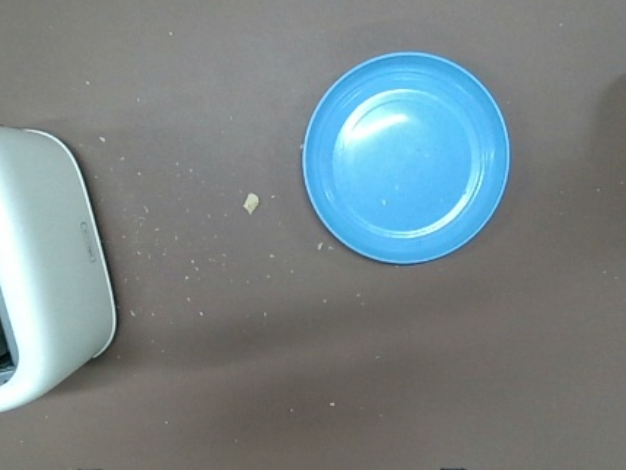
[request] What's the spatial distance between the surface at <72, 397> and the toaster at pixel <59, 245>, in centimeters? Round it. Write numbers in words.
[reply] twenty centimetres
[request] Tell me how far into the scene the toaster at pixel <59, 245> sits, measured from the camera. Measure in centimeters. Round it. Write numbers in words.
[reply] forty-six centimetres
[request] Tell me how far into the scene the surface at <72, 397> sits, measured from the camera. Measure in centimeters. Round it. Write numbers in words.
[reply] fifty-eight centimetres
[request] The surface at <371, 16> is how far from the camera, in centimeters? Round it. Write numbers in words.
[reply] fifty-five centimetres
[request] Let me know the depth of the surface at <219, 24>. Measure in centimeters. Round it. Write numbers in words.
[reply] fifty-five centimetres
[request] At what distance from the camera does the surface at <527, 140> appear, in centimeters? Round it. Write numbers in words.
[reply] fifty-seven centimetres
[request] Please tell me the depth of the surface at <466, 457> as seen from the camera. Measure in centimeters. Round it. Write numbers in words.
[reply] sixty centimetres
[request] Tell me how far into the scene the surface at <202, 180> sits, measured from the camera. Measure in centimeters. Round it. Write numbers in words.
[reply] fifty-six centimetres
